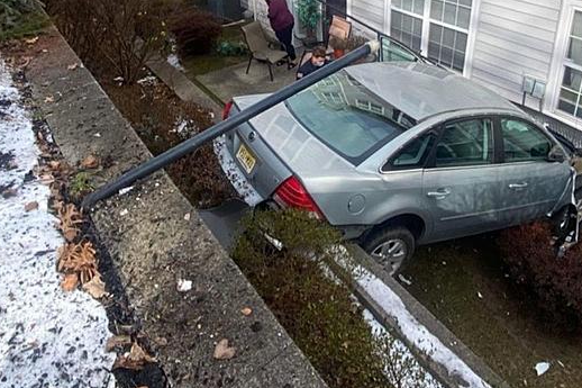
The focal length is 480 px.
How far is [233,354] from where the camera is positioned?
76.7 inches

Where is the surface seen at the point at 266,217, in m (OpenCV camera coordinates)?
(-0.15, 0.14, 3.47)

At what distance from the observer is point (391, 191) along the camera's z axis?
12.6 ft

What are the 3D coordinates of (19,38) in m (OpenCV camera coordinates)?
(-2.45, -1.45, 4.67)

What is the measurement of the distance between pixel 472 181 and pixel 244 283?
8.81 ft

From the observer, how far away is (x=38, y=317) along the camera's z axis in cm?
217

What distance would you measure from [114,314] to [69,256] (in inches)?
17.7

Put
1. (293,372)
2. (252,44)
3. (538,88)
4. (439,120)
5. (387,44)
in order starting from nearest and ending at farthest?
(293,372), (439,120), (538,88), (387,44), (252,44)

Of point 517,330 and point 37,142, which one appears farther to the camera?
point 517,330

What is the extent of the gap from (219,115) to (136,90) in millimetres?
1581

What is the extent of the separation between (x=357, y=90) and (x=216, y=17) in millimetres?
9000

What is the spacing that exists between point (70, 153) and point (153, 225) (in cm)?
95

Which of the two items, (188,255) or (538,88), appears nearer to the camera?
(188,255)

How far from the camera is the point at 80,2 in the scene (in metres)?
6.86

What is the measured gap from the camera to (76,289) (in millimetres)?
2277

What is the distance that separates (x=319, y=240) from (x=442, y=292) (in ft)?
6.70

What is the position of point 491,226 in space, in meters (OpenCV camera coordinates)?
(2.00, 0.32, 4.66)

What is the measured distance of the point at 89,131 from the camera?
3.31 meters

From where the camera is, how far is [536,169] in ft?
14.7

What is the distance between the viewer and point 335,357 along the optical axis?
2.55m

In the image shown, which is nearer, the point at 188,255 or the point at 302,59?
the point at 188,255

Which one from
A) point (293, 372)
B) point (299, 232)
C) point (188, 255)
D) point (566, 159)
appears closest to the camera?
point (293, 372)

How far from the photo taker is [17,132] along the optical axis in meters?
3.39
